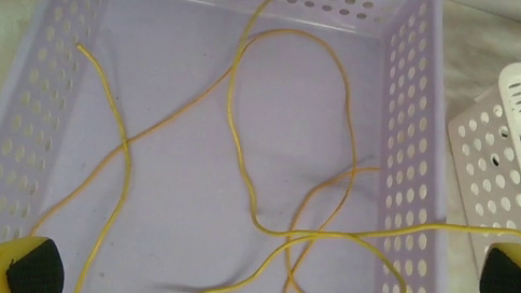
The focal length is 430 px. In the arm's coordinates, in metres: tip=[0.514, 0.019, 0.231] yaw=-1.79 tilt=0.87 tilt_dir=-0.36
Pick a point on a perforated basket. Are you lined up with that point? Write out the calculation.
Perforated basket: pixel (519, 184)
Spot straight below the gripper: (215, 279)
Offset right in the image ~ 0.177 m
Offset up in the image ~ 0.054 m
Image right, in the arm's axes = (cos(yaw), sin(yaw)) = (cos(-1.79), sin(-1.79)) = (-0.217, -0.976)
Image up, in the arm's axes = (-sin(yaw), cos(yaw)) = (0.976, -0.217)
Move = offset right * image right + offset up * image up = 0.177 * (-0.217, -0.976) + 0.054 * (0.976, -0.217) = (0.014, -0.184) m
Target = tip + move = (0.514, 0.019) + (0.014, -0.184) = (0.528, -0.165) m
Distance to move = sqrt(0.014**2 + (-0.184)**2) = 0.185 m
Lined up (within 0.02 m)? 0.185 >= 0.02, so no
